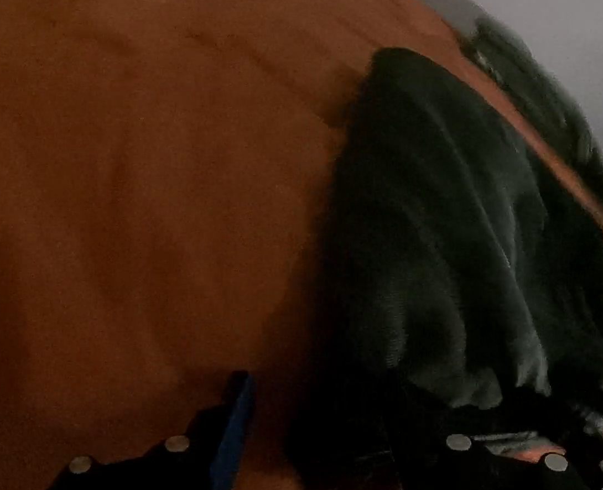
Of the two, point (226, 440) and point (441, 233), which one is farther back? point (441, 233)
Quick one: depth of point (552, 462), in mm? 57
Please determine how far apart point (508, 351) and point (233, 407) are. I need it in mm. 129
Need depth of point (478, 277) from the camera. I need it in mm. 148
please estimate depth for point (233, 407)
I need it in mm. 92
